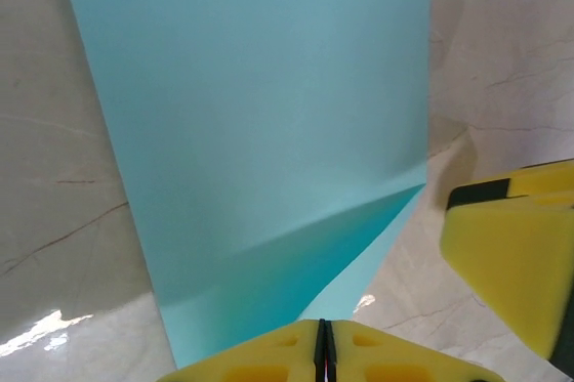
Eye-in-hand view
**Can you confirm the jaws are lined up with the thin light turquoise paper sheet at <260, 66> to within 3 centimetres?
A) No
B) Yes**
A

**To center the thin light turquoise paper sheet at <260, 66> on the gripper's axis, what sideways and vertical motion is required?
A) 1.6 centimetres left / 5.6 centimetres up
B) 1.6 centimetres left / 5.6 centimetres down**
A

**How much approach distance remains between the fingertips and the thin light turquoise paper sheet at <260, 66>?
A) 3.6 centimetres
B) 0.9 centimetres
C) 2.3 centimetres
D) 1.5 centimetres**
A

